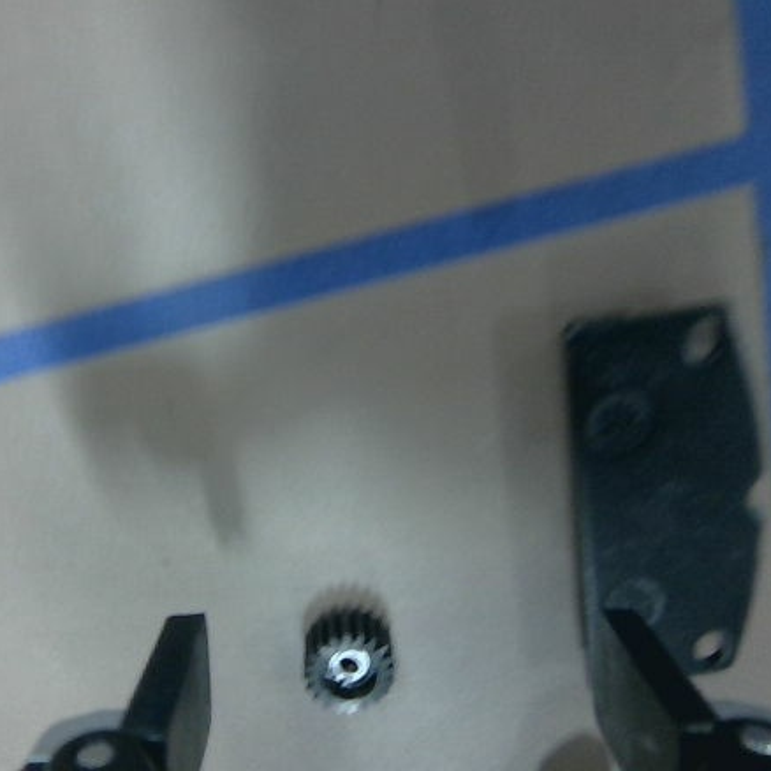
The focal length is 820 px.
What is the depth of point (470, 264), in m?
0.19
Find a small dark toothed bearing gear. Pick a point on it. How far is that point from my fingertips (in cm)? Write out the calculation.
Where the fingertips would meet: at (398, 644), depth ≈ 16.0 cm
Small dark toothed bearing gear: at (349, 652), depth ≈ 21.7 cm
Forward = object depth − fingertip depth = 21.7 − 16.0 = 5.7 cm
Right of the fingertips ≈ -0.9 cm
Down from the fingertips ≈ 2.2 cm
Total distance = √(forward² + right² + down²) = √(5.7² + (-0.9)² + 2.2²) = 6.2 cm
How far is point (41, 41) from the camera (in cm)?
18.0
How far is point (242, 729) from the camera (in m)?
0.23
